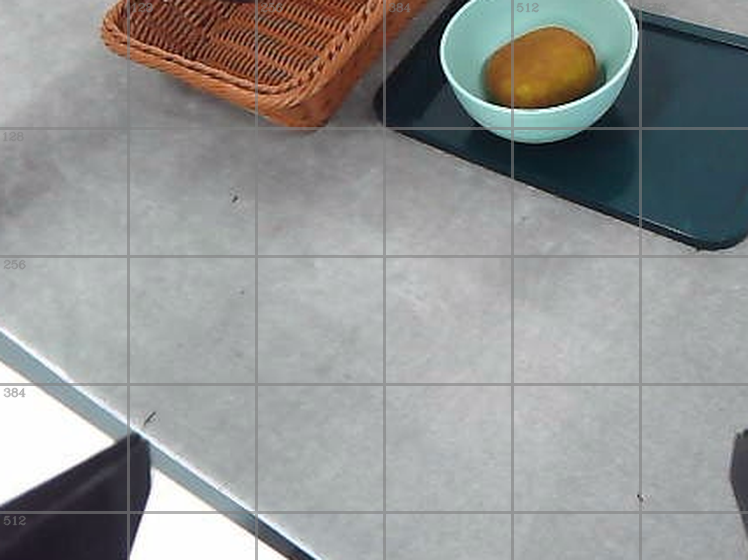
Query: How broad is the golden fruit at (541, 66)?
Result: It measures about 69 mm.
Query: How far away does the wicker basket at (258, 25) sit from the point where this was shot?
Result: The depth is 615 mm.
